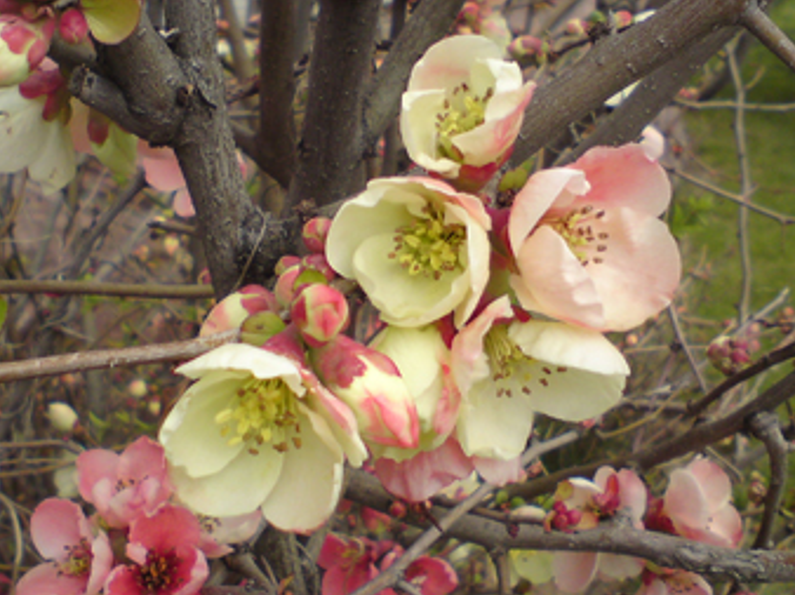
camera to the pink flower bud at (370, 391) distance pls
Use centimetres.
19.2
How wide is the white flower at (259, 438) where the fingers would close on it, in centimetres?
4.0
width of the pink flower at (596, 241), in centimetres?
3.8
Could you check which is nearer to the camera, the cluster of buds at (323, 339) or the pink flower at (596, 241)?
cluster of buds
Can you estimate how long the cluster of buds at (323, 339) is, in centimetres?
4.4
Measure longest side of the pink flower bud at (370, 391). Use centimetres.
2.6
